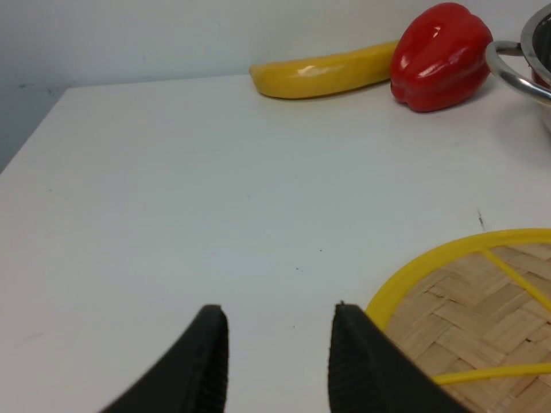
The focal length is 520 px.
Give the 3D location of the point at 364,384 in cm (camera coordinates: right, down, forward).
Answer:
(1.5, 3.0, 8.7)

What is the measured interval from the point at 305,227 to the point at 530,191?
156 mm

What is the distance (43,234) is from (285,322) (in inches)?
7.81

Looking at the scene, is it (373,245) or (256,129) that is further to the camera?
(256,129)

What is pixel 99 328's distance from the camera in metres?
0.302

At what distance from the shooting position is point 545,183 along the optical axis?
0.364 metres

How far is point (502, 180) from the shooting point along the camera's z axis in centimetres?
37.1

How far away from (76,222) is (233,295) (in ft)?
0.483

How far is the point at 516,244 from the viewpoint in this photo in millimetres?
308

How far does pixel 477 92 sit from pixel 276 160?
0.659 feet

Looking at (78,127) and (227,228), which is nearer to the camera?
(227,228)

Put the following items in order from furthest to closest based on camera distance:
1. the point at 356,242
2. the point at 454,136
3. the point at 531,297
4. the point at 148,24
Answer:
the point at 148,24, the point at 454,136, the point at 356,242, the point at 531,297

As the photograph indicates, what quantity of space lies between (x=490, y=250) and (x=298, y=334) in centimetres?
12.4

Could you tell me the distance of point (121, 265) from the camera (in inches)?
13.44

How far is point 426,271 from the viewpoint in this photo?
30.2 centimetres

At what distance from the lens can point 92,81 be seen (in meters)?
0.566

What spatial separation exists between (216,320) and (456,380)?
0.176 metres

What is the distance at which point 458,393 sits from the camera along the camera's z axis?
236mm

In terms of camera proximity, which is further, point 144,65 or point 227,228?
point 144,65

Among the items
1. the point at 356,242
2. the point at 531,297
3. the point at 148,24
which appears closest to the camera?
the point at 531,297

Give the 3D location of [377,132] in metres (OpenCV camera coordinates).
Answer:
(0.086, -0.062, 0.439)

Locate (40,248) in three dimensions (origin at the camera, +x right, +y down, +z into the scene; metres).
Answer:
(-0.166, 0.029, 0.364)

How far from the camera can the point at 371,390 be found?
0.083 m
